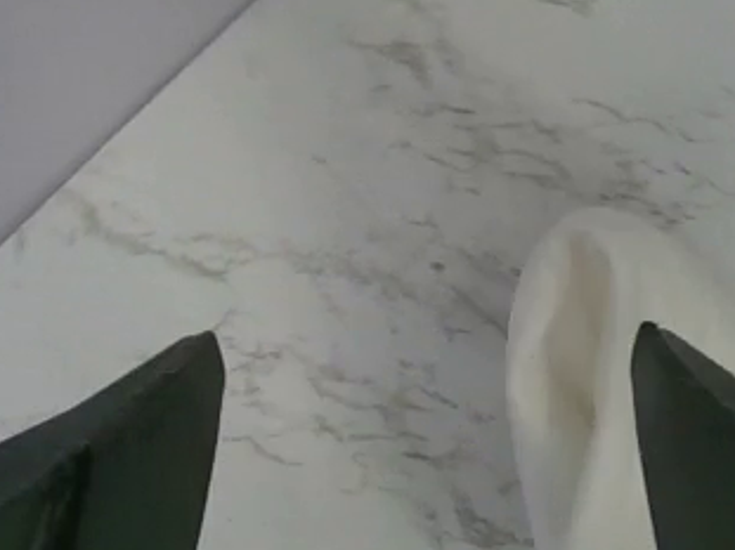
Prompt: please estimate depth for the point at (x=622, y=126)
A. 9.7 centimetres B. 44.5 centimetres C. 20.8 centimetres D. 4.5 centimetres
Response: B

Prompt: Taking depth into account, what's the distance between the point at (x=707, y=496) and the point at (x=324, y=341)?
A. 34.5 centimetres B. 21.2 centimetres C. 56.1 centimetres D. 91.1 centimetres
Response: A

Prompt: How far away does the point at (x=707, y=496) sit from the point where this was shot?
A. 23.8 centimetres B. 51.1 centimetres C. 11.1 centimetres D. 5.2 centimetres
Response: C

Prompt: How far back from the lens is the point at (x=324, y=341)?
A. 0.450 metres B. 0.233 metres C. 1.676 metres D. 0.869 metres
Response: A

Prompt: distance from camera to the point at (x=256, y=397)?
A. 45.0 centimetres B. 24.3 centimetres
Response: A

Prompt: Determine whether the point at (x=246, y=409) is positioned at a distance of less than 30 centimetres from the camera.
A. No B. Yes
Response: A

